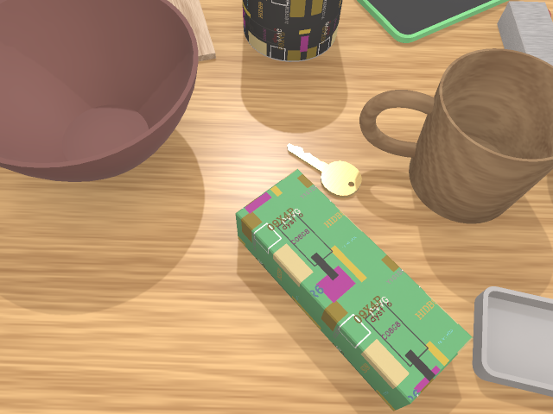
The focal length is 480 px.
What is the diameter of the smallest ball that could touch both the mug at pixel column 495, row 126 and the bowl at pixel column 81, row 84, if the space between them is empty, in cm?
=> Around 9.8 centimeters.
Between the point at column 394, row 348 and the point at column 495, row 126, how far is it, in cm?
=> Around 17.2 centimeters.
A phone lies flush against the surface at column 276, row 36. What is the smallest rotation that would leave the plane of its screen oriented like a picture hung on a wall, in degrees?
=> Around 0°.
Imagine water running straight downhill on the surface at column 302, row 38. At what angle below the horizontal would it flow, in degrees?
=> Around 90°.
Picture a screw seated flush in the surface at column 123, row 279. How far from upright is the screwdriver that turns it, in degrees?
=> Around 0°.
